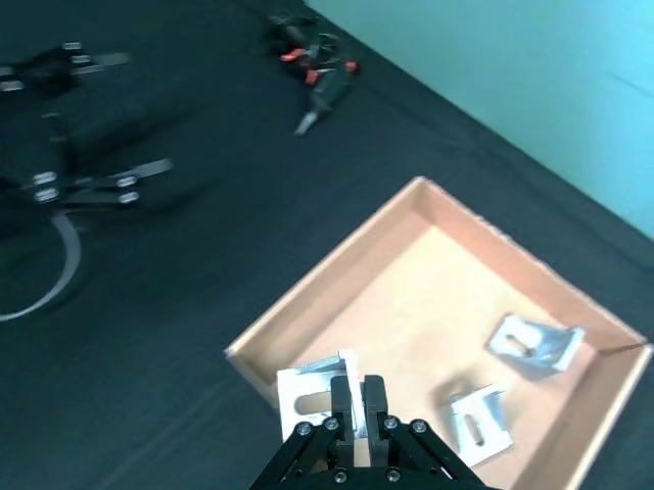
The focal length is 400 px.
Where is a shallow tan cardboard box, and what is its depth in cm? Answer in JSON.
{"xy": [414, 291], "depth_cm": 31.9}
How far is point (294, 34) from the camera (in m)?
0.408
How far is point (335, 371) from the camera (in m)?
0.171
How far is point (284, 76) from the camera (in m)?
0.432
